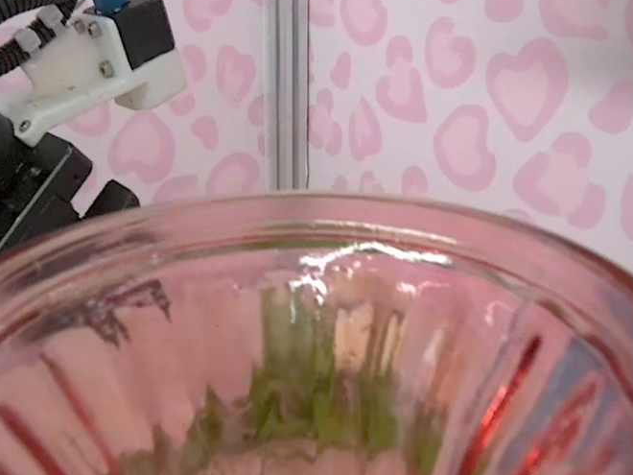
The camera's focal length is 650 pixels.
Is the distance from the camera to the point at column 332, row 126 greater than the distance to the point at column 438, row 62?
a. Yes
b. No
a.
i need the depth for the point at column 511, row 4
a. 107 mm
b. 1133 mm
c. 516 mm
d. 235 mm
c.
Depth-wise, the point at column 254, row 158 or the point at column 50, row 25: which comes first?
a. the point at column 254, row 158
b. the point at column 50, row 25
b.
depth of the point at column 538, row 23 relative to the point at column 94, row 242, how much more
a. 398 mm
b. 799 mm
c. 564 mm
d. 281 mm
a.
